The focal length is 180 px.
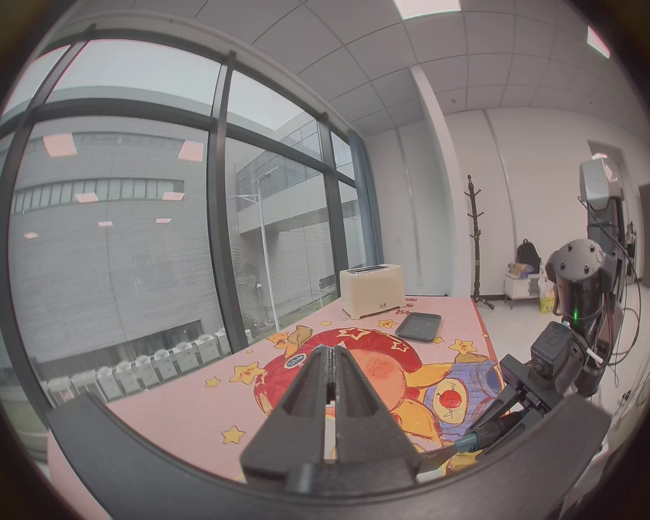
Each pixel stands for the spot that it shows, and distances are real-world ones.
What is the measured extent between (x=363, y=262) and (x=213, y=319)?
221.9cm

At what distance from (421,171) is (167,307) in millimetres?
3242

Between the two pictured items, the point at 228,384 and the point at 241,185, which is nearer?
the point at 228,384

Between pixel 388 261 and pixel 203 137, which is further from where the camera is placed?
pixel 388 261

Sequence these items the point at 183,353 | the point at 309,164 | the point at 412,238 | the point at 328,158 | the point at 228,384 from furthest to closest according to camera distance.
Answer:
the point at 412,238
the point at 328,158
the point at 309,164
the point at 183,353
the point at 228,384

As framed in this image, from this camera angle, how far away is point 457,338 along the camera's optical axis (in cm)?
36.1

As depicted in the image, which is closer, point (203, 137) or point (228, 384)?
point (228, 384)

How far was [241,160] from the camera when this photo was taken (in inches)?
47.70

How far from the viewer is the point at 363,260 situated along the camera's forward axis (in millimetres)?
2748

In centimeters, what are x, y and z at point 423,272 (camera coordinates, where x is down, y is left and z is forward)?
(19.8, -155.8, 255.3)

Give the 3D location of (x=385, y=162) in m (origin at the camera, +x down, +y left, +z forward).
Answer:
(-1.598, -1.005, 2.587)

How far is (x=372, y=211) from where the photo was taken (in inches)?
105.22

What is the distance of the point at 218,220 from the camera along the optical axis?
0.981 m

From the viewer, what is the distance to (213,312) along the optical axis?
1.040 m

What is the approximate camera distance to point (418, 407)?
0.670ft

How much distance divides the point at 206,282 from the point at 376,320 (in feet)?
3.452

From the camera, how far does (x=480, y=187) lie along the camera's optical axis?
5.887 feet

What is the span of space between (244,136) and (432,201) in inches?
98.72

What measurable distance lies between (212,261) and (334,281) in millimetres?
1468

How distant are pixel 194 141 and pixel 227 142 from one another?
0.254 metres

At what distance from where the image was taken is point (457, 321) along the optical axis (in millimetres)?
438

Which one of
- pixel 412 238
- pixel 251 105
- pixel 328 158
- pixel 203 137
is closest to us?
pixel 203 137

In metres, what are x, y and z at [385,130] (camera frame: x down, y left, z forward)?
(-2.153, -1.026, 2.445)
